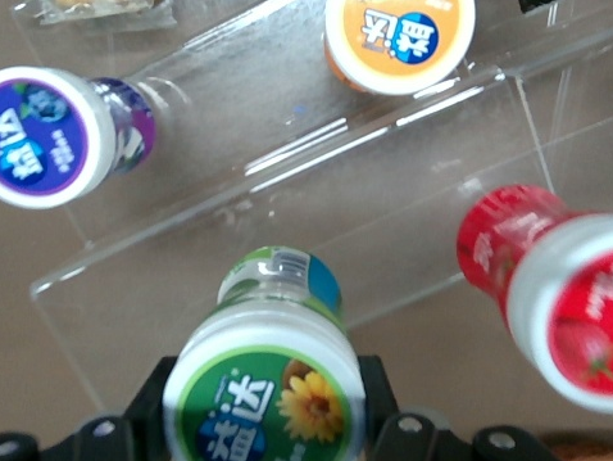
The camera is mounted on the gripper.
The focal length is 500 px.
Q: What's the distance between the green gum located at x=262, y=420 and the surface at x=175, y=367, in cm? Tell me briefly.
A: Roughly 2.6 cm in a straight line.
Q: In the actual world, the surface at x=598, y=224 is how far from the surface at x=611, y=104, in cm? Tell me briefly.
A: Estimated: 25.4 cm.
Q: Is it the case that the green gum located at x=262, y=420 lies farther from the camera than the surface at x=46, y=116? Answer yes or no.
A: No.
